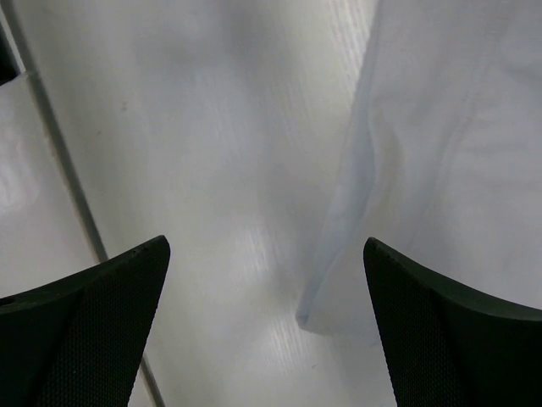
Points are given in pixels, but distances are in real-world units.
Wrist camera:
How far from the spot at pixel (370, 355) is the spot at pixel (163, 137)? Roughly is fine. Close to 28 cm.
What is the depth value of the spot at pixel (310, 25)? Roughly is fine. Looks like 25 cm.
From where this photo was taken, how far away is the spot at pixel (494, 206)? Roughly is fine. 25 cm.
In this picture, how far from the camera is the spot at pixel (163, 137)? Roughly is fine. Around 30 cm.
ok so the spot at pixel (370, 355) and the spot at pixel (1, 204), which one is further away from the camera in this shot the spot at pixel (1, 204)
What's the camera depth reading for the spot at pixel (113, 91)? Roughly is fine. About 31 cm.
Depth to the spot at pixel (227, 18), please. Roughly is fine. 26 cm, roughly.
